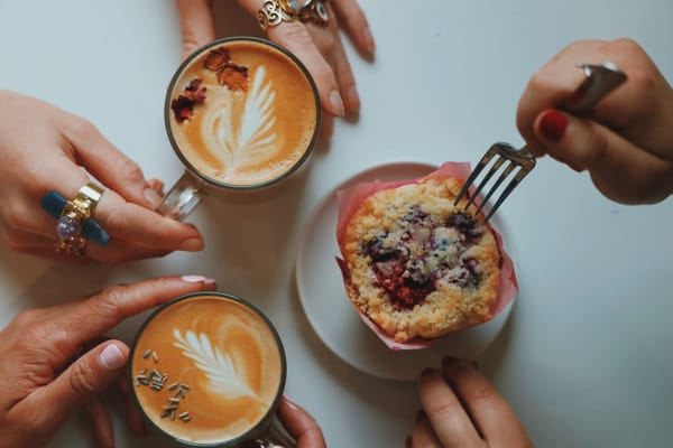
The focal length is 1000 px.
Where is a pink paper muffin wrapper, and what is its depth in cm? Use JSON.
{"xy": [372, 187], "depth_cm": 62.2}
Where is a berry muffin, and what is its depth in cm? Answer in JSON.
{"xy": [420, 261], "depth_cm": 59.9}
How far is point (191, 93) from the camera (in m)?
0.622
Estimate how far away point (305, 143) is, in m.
0.622
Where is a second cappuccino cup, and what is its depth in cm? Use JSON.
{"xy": [238, 120], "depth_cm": 62.3}
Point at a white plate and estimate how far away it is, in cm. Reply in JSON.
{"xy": [344, 315], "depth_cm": 65.2}
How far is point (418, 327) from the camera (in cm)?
59.4
